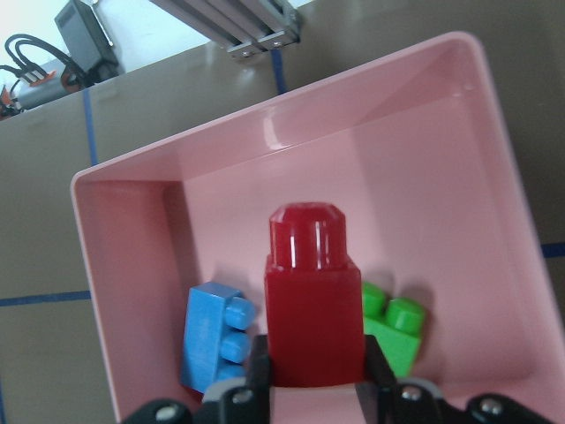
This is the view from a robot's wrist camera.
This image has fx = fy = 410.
What's the minimum gripper opening that fits around the red block seen at column 312, row 280 in centimetres? Format: JSON
Answer:
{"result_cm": 3.1}
How far from the camera would you say the blue block seen at column 218, row 314 is in centimetres? Format: JSON
Answer:
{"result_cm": 37.2}
How long is it, the red block seen at column 312, row 280 in centimetres? Format: JSON
Answer:
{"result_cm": 5.9}
Find the real distance, not the image one, between the green block seen at column 395, row 322 and the red block seen at column 312, row 280. Use centimetres. Format: JSON
Answer:
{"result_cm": 20.4}
